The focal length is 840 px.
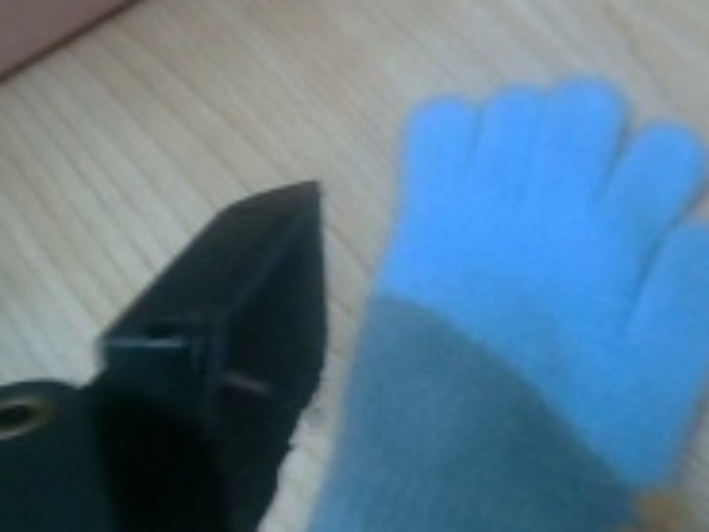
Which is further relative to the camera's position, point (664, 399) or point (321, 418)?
point (321, 418)

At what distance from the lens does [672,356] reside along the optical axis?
16.6 cm

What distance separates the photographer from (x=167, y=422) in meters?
0.073

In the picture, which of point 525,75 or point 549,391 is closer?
point 549,391

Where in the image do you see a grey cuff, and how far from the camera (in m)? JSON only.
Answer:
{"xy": [468, 483], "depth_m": 0.161}

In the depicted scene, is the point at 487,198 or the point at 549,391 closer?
the point at 549,391

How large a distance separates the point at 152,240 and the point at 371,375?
7.1 centimetres

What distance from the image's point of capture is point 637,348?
0.168 meters

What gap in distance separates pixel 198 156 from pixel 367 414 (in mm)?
89

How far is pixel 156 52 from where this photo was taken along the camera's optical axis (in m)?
0.245

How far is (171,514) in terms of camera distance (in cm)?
7.7

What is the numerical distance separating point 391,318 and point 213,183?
0.065 metres

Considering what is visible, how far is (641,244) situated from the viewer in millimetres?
178

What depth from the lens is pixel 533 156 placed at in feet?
0.635

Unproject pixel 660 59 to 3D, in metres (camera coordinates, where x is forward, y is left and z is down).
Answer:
(0.209, -0.081, -0.054)

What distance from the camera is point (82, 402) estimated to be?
7.3cm

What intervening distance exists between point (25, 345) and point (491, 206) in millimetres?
111

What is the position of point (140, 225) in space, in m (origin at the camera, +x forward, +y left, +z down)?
(0.218, 0.051, -0.010)
